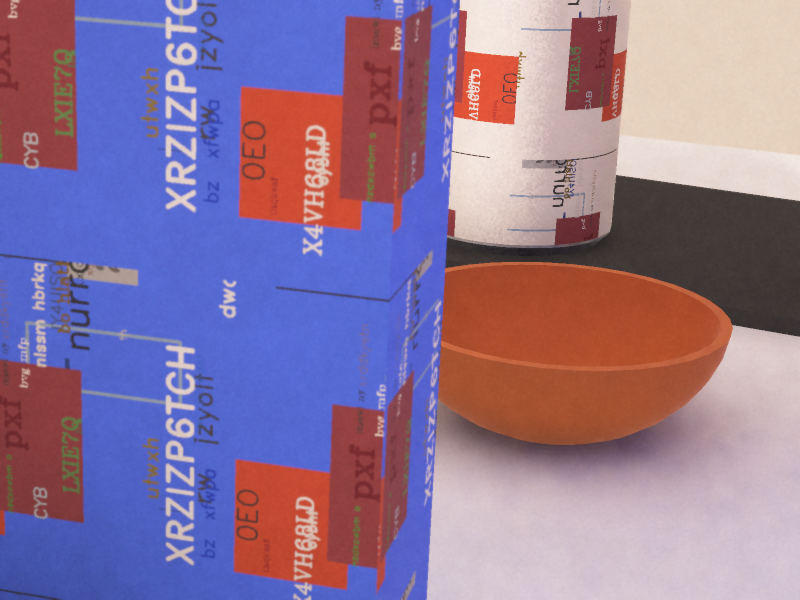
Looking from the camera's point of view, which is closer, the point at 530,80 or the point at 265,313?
the point at 265,313

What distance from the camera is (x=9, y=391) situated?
233mm

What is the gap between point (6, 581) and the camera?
24.3 cm

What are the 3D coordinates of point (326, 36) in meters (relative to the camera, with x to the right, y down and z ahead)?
(-0.010, -0.034, 0.206)

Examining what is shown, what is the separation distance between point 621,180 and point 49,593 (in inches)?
18.59

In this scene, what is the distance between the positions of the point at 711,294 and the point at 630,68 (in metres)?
2.330

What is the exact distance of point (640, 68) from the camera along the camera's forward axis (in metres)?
2.799

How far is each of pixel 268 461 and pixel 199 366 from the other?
1.7 centimetres

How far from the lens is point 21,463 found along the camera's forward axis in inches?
9.29

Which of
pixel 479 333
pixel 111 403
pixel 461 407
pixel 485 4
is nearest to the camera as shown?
pixel 111 403

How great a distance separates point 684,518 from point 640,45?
248.8 centimetres

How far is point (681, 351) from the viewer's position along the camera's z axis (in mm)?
438

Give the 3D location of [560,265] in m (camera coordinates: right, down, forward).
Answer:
(0.047, -0.010, 0.464)

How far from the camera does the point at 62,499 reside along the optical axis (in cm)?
23.6

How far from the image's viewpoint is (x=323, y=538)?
227mm

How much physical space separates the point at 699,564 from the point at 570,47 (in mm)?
234

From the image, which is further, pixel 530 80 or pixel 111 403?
pixel 530 80

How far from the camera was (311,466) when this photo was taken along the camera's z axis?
225 millimetres

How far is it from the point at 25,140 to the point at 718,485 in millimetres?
227

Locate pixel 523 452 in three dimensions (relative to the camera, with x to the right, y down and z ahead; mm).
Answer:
(32, 39, 408)

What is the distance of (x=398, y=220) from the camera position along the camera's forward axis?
214 mm

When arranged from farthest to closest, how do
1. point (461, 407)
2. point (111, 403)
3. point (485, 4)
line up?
1. point (485, 4)
2. point (461, 407)
3. point (111, 403)
